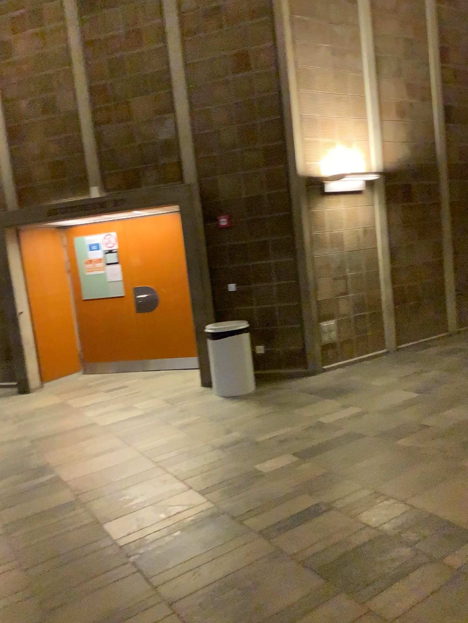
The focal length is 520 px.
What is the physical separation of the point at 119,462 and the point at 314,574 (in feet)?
6.40

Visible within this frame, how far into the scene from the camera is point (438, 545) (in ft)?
7.83

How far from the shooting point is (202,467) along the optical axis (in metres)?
3.58

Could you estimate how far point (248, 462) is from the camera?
357 cm

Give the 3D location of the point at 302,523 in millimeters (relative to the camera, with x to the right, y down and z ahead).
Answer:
(365, 1151, 2723)

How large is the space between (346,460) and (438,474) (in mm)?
589

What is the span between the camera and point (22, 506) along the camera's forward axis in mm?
3312

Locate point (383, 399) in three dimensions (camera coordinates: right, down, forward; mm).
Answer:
(1321, 834, 4566)

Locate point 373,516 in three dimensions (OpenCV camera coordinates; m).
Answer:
(0.73, 1.10, 2.70)

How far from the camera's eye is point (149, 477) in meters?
3.52

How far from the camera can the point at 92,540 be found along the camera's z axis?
9.18 feet

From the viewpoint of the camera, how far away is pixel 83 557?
2.64 metres

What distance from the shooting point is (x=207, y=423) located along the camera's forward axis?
14.9 ft

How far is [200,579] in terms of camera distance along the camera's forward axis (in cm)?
236

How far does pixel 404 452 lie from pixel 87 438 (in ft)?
8.55
